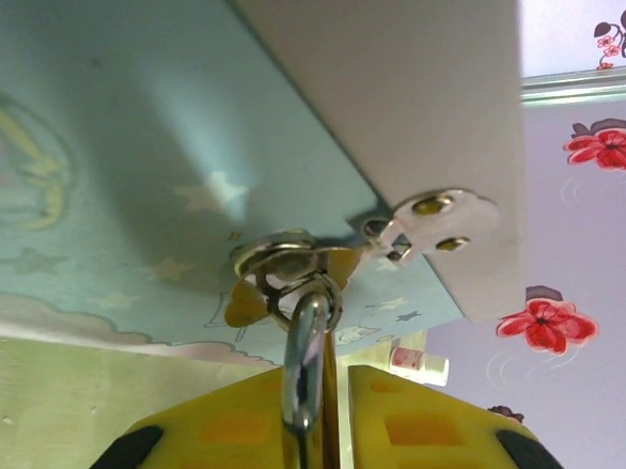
Does the silvery shackle at (306, 341) appear closer to the camera than the surface at (578, 102) in this picture? True or false?
true

Which one is farther, camera-wise: the surface at (376, 381) or the surface at (553, 382)? Tell me briefly.
The surface at (553, 382), I'd say.

How far off is the surface at (608, 419) from whoever took this picture? Tell me briefly.
Maybe 19.0 in.

Tell me how far into the scene the surface at (590, 172) sits, measured from the camera. Tell me briefly.
Around 23.2 in.

Estimate the camera's range to the surface at (228, 400). Answer in a sentence.
It's roughly 2.9 in from the lens.

what is distance between the surface at (608, 419) and the surface at (374, 441)
Tell me briefly.
Straight line: 22.5 in.

Straight-line distance, the silvery shackle at (306, 341) to the surface at (590, 172)? Tell me briefly.
About 26.4 in apart.

